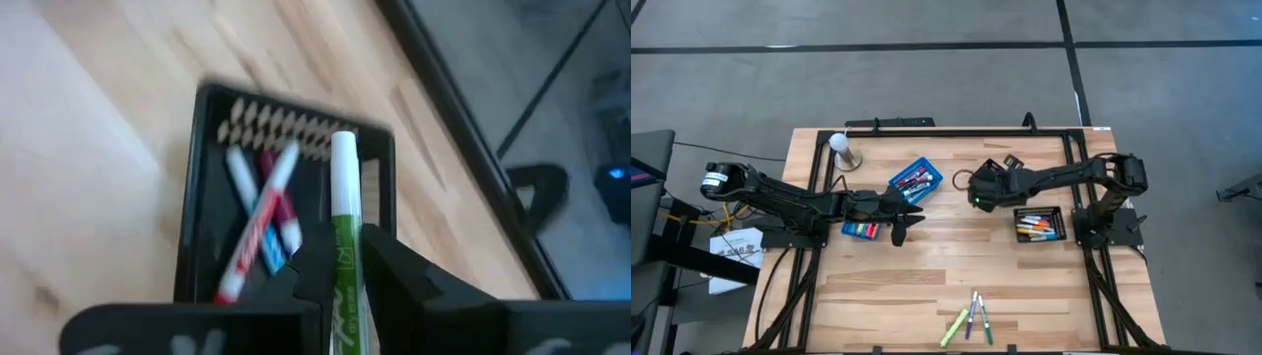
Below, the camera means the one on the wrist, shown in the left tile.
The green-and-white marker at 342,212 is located 1.0 centimeters from the end effector's fingertips.
